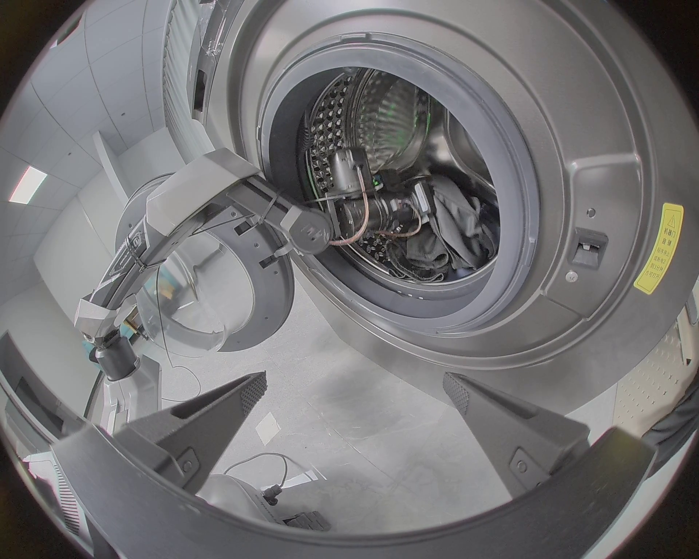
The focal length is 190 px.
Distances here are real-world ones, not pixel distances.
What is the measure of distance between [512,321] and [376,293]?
0.213 m

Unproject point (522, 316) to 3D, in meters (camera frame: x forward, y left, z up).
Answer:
(0.117, -0.138, -0.030)

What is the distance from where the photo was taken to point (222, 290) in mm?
336

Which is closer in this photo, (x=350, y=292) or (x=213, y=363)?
(x=350, y=292)

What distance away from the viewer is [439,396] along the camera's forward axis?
370 mm

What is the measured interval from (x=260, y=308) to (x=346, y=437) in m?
0.402

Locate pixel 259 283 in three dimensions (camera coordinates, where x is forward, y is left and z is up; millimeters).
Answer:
(357, 183, -9)

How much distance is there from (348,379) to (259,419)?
1.164ft

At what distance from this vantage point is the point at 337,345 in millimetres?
660

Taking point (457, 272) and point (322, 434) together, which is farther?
point (322, 434)

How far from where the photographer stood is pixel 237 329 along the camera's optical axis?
411mm

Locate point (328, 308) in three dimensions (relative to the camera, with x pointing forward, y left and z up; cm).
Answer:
(46.1, 5.2, -7.3)

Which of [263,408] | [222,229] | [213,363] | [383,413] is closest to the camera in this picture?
[222,229]

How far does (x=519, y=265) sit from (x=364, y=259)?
0.276 meters

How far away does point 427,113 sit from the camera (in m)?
0.262

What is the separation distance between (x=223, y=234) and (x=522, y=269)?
396mm

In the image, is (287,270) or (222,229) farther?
(287,270)

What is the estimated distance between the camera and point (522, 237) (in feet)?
0.277

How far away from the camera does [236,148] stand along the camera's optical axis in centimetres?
23.0

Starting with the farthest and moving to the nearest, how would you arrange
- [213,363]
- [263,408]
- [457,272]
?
[213,363]
[263,408]
[457,272]

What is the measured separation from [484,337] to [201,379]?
47.42 inches

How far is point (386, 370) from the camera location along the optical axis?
51.6cm

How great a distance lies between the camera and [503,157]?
0.066 metres
